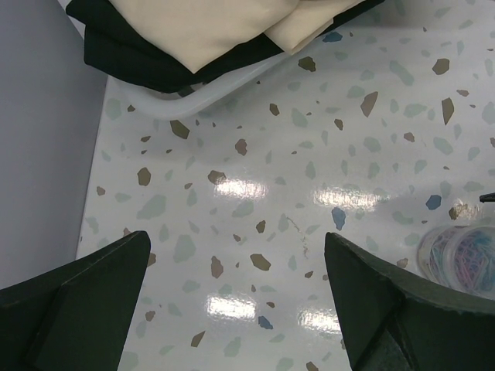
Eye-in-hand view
Input: what's the forward distance to the beige cloth seen at (196, 31) from the fingertips along the gripper's pointing direction
Reply in plain English.
Output: In the gripper's forward direction, the gap from the tips to the beige cloth seen at (196, 31) measures 10.1 centimeters.
Input: Please report the left/right offset of the beige cloth seen at (196, 31) from the gripper. Reply in plain English.
Output: Lining my fingers up with the beige cloth seen at (196, 31) takes a sideways move of 2.3 centimeters to the left.
